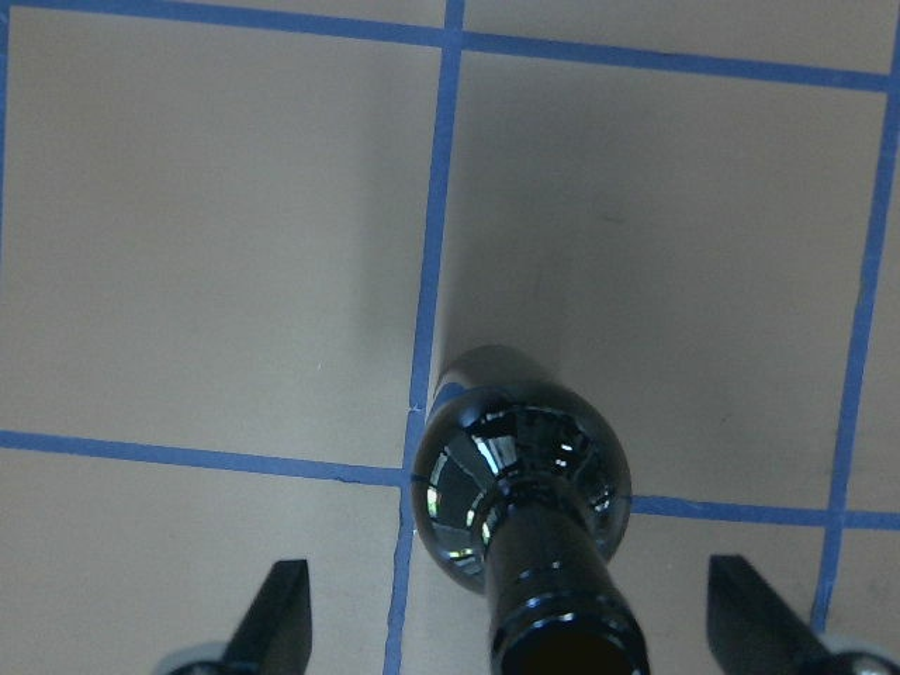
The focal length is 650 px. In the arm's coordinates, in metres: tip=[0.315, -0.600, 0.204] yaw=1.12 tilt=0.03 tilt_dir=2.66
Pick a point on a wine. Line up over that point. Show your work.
Wine: at (513, 471)
Spot straight below the gripper: (504, 573)
Gap right in the image ≈ 0.006 m
Gap up in the image ≈ 0.016 m
Image right, in the arm's axes = (cos(yaw), sin(yaw)) = (cos(1.12), sin(1.12)) = (0.436, 0.900)
Image up, in the arm's axes = (-sin(yaw), cos(yaw)) = (-0.900, 0.436)
Move = gap right × image right + gap up × image up = 0.006 × (0.436, 0.900) + 0.016 × (-0.900, 0.436) = (-0.012, 0.012) m
New position = tip + move = (0.315, -0.600) + (-0.012, 0.012) = (0.303, -0.588) m
Length of the move = √((-0.012)² + 0.012²) = 0.017 m
Already lined up (within 0.02 m)? 0.017 < 0.02, so yes
